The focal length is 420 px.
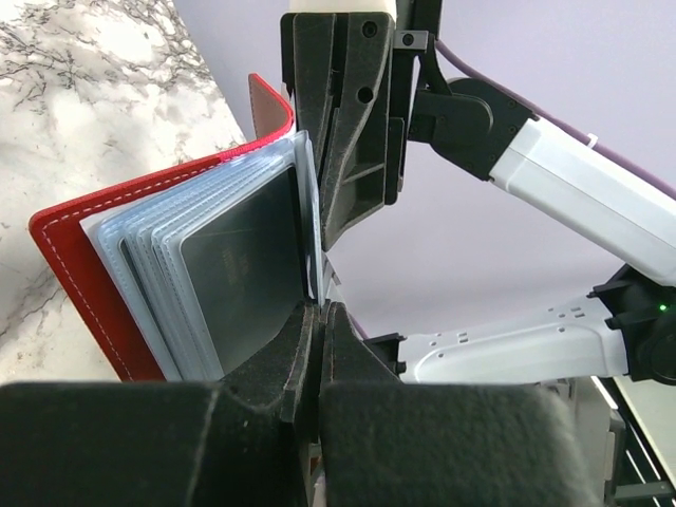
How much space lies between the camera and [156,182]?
12.8 cm

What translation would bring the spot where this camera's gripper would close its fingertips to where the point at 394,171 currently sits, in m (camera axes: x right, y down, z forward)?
(0.038, -0.070, 0.093)

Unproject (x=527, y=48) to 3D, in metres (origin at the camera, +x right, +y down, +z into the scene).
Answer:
(0.231, -0.261, 0.509)

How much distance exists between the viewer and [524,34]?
1.646ft

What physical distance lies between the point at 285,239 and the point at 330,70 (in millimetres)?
100

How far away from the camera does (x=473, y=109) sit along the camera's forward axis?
0.939 feet

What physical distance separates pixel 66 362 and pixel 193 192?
0.637ft

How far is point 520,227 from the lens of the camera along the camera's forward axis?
644mm

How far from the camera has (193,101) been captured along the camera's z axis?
18.90 inches

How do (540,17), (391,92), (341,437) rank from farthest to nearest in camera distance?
(540,17), (391,92), (341,437)

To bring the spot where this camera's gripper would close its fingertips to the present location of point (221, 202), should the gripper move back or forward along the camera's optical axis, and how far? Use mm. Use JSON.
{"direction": "back", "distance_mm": 24}

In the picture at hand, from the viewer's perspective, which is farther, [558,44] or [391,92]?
[558,44]

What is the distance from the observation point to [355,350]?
0.097 metres

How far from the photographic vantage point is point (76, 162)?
11.86 inches

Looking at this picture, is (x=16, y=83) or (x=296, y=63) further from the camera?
(x=16, y=83)

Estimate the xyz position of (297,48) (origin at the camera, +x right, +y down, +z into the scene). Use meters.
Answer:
(-0.023, -0.107, 0.209)

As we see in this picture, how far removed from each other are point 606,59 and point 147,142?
53.8cm

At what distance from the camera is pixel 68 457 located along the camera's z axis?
3.1 centimetres

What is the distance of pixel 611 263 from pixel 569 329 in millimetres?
389

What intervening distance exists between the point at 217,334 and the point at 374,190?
140 millimetres

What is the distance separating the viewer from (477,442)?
0.031 meters

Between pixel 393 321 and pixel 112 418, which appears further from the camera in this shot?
pixel 393 321

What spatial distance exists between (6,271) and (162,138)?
0.694 ft

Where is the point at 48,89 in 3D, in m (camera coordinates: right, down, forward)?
(-0.213, -0.123, 0.297)

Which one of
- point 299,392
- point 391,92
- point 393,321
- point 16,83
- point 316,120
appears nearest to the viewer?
point 299,392

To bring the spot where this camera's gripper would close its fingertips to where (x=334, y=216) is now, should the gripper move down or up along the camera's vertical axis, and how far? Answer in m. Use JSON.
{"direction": "up", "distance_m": 0.039}

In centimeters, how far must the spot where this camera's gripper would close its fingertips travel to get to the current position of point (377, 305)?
62.5
